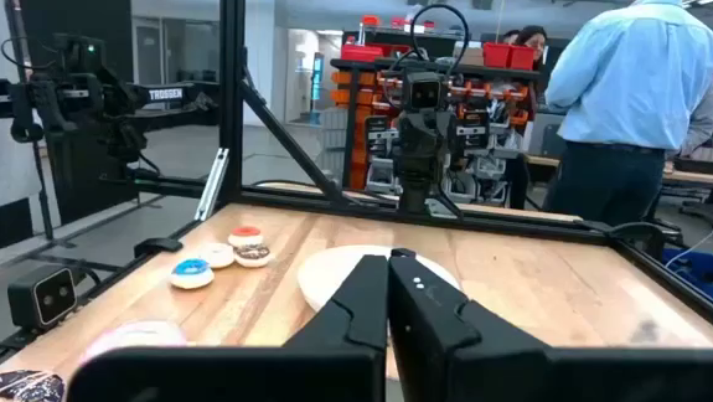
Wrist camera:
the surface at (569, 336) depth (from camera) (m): 0.44
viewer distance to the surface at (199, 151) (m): 3.65
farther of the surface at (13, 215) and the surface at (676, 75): surface at (13, 215)
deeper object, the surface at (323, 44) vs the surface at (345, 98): surface at (323, 44)
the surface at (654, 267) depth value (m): 0.62
